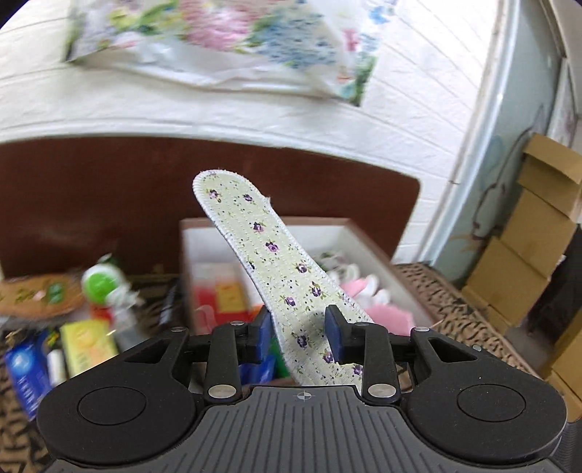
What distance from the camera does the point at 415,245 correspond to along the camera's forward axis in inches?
31.99

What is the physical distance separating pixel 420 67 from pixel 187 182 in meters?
0.526

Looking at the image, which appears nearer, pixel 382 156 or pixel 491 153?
pixel 382 156

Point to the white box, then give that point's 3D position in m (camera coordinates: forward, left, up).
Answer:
(367,247), at (0.471, -0.115, 0.001)

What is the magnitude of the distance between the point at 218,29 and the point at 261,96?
13.4cm

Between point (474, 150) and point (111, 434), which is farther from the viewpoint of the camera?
point (474, 150)

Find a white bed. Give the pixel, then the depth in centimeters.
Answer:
(400, 120), 51.2 centimeters

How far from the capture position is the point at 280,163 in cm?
40.7

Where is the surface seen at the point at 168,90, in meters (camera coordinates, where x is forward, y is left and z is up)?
(0.291, 0.183, 0.215)

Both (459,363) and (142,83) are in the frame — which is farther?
(142,83)

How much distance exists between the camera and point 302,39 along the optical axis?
28.6 cm

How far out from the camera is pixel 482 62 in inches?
20.56

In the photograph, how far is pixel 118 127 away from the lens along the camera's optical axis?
0.280 meters

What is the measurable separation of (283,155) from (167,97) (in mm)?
198

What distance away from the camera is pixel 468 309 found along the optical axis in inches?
23.06

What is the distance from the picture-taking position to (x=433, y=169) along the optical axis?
65.2 cm

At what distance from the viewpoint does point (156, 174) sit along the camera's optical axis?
0.327 meters

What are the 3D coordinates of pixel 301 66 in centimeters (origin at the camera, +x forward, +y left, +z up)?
(32.7, 0.1, 26.1)

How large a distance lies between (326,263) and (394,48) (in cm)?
44.4

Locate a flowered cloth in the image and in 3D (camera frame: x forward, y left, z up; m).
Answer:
(233, 44), at (0.262, 0.087, 0.257)
